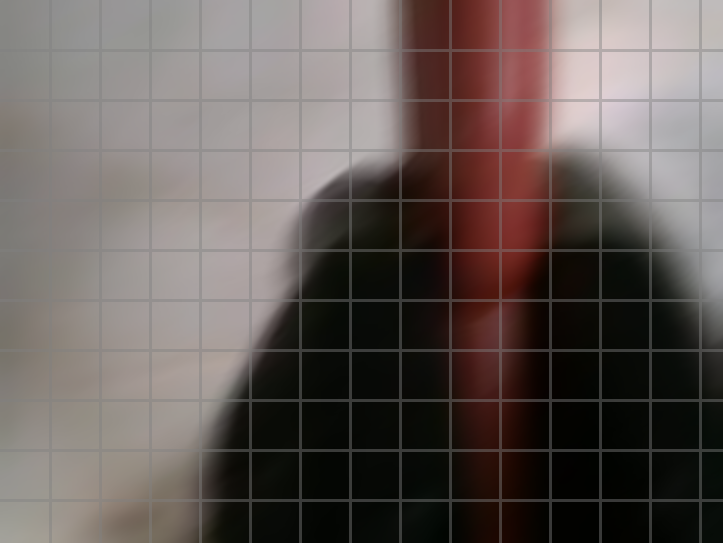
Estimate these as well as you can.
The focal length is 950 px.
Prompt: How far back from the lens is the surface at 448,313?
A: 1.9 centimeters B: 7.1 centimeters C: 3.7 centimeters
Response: B

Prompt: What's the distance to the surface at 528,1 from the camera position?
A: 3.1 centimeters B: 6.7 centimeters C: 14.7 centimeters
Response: B

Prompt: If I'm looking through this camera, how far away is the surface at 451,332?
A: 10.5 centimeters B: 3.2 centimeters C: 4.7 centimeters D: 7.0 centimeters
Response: D

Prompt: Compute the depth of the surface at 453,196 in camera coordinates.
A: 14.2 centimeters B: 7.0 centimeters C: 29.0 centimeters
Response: B

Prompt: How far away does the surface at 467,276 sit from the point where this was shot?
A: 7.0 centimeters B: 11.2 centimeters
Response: A

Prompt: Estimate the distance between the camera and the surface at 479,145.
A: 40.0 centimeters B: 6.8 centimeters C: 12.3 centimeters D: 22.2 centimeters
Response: B

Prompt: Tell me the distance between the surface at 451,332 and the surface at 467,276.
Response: 0.4 centimeters.

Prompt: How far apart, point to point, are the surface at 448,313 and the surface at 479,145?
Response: 1.3 centimeters.

